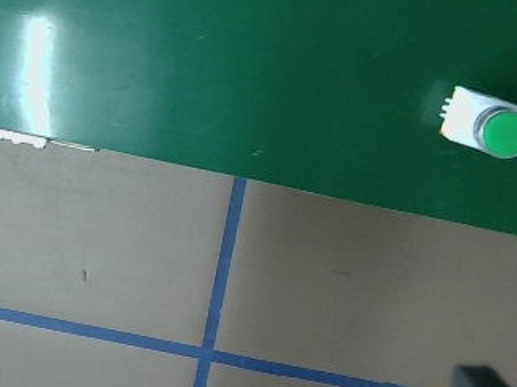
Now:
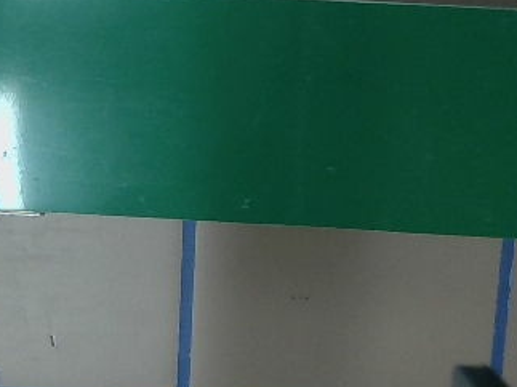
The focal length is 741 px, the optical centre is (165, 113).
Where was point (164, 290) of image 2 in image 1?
[203, 243]
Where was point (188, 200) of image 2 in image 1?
[247, 158]
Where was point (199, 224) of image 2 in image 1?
[249, 183]
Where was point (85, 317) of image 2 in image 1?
[121, 257]
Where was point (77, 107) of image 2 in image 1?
[148, 46]
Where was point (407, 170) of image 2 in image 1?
[480, 161]
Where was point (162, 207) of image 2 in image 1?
[220, 161]
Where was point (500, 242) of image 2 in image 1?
out of view
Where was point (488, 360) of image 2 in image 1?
out of view
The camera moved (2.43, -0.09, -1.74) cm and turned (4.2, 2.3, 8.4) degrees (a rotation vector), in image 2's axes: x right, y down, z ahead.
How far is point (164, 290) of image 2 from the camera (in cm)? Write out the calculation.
Match in image 1: (203, 243)
Lens distortion: small
Without the rotation = (203, 243) rotated by (-4.2, -2.3, -8.4) degrees = (197, 294)
Parallax in x = 197 − 164 = 33 px
Pixels from centre = 197 − 165 = 32 px
Depth = (focal length × move right − pixels from centre × move ahead) / parallax = (741 × 2.43 − 32 × (-1.74)) / 33 = (1800.63 − (-55.68)) / 33 = 1856.31 / 33 = 56.3 cm
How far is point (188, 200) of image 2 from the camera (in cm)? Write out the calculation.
Match in image 1: (247, 158)
Lens distortion: small
Without the rotation = (247, 158) rotated by (-4.2, -2.3, -8.4) degrees = (227, 202)
Parallax in x = 227 − 188 = 39 px
Pixels from centre = 227 − 165 = 62 px
Depth = (focal length × move right − pixels from centre × move ahead) / parallax = (741 × 2.43 − 62 × (-1.74)) / 39 = (1800.63 − (-107.88)) / 39 = 1908.51 / 39 = 48.9 cm
